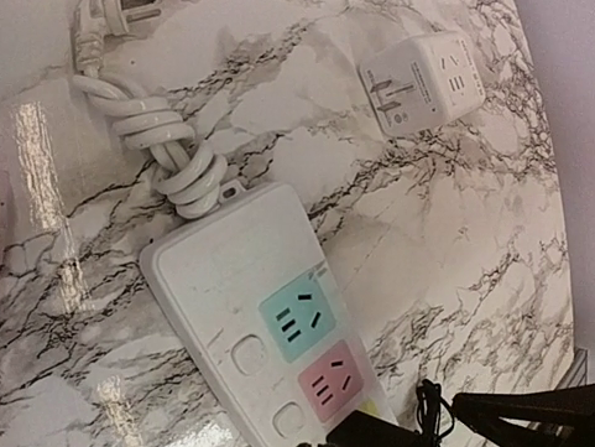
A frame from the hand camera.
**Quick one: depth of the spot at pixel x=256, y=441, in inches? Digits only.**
7.1

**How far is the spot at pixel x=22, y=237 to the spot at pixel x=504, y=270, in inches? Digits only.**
15.0

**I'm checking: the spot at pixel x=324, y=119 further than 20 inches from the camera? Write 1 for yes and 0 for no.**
0

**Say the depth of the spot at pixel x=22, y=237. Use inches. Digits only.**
6.1

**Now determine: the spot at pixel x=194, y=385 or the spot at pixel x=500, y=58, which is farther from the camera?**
spot at pixel x=500, y=58

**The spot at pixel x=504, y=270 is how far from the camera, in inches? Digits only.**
14.3

